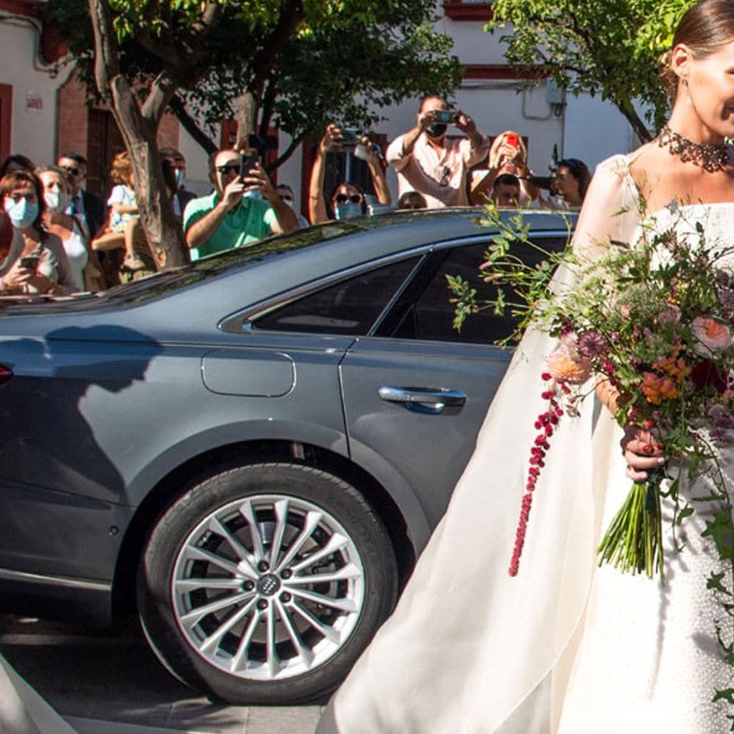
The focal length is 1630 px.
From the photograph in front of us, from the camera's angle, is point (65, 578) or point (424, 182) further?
point (424, 182)

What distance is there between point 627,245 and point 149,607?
2442mm

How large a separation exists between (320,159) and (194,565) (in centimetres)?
491

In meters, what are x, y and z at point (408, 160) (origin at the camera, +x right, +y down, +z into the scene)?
(0.22, -1.11, 8.81)

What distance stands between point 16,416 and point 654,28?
38.9 ft

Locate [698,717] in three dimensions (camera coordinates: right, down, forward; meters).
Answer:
(0.70, 0.74, 3.42)

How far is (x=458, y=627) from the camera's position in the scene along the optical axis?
4051 mm

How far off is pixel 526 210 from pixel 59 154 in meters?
22.3

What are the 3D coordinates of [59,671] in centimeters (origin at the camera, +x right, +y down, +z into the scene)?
(-105, 105, 562)

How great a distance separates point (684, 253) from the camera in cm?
320

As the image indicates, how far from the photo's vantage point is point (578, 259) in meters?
3.40

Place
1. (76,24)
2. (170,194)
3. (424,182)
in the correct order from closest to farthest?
(424,182)
(170,194)
(76,24)

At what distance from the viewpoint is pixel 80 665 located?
18.7 ft

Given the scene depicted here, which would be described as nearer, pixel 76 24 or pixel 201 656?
pixel 201 656

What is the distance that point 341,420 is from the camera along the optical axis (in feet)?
16.9

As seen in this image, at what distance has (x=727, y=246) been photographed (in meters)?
3.43

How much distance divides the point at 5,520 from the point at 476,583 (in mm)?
1804

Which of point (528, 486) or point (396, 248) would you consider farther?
point (396, 248)

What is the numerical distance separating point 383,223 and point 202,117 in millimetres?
25376

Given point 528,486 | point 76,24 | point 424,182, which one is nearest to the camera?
point 528,486

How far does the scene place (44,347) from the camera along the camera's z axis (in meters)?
5.23

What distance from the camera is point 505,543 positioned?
3.96 m

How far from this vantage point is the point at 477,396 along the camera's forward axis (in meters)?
5.17
